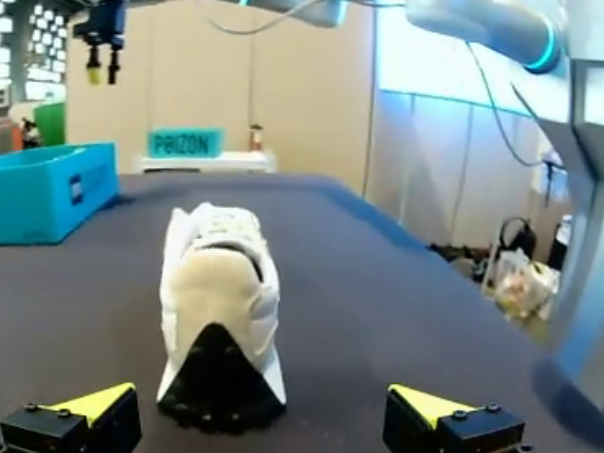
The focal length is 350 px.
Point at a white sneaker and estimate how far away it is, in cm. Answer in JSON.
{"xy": [218, 269], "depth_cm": 19.1}
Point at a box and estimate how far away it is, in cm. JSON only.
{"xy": [31, 195], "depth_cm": 46.7}
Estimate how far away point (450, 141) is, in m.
2.155
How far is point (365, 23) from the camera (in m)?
1.819
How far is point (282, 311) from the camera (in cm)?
36.8
